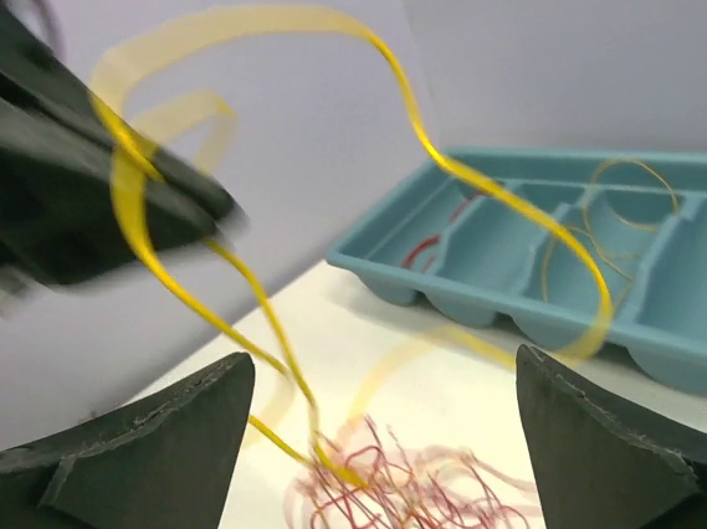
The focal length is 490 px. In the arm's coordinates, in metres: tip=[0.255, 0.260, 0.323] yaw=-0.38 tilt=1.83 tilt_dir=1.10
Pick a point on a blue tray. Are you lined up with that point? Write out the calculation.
Blue tray: pixel (702, 319)
Where the gripper would land if lowered vertically: below the picture
Error right in the picture ≈ 0.230 m
Error up in the picture ≈ 0.271 m
Picture right, in the arm's axes = (cos(yaw), sin(yaw)) = (cos(-0.38), sin(-0.38)) = (0.929, -0.371)
Picture up, in the arm's axes = (-sin(yaw), cos(yaw)) = (0.371, 0.929)
Move = error right · picture right + error up · picture up = 0.230 · (0.929, -0.371) + 0.271 · (0.371, 0.929) = (0.314, 0.166) m
New position = tip + move = (0.255, 0.260) + (0.314, 0.166) = (0.569, 0.426) m
Length of the move = √(0.314² + 0.166²) = 0.355 m
Lined up (within 0.02 m)? 0.355 ≥ 0.02, so no
